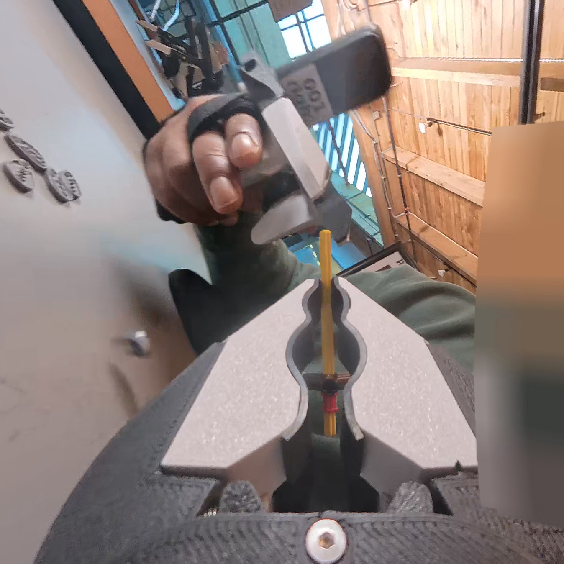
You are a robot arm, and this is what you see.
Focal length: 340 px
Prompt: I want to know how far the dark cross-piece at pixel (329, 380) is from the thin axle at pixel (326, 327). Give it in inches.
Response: 1in

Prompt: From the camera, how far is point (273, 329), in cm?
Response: 10cm

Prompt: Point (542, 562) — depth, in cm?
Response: 4cm

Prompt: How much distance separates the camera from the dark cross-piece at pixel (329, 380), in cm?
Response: 14cm

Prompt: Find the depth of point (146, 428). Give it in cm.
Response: 7cm

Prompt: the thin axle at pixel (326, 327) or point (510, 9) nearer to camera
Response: the thin axle at pixel (326, 327)

